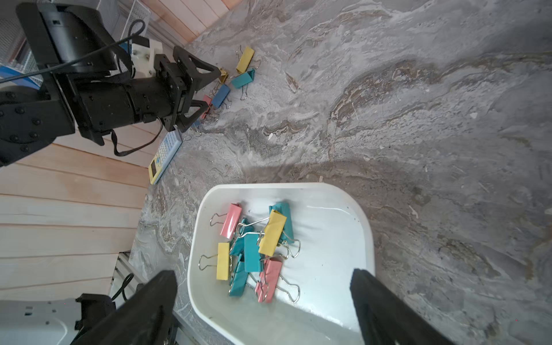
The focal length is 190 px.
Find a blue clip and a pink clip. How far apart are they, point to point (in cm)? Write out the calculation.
Blue clip: pixel (221, 95), depth ~ 45.2 cm
Pink clip: pixel (273, 266), depth ~ 25.7 cm
Difference in the image plane ~ 30.5 cm
Depth difference = 45.2 - 25.7 = 19.5 cm
Straight-line distance = sqrt(difference in the image plane**2 + depth difference**2) = sqrt(30.5**2 + 19.5**2) = 36.2 cm
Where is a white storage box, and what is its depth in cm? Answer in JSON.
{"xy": [332, 230], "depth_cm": 23.5}
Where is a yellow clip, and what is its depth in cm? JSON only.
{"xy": [274, 226], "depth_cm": 24.9}
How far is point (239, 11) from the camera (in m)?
0.52
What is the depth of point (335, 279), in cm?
22.1
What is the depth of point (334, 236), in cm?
23.3
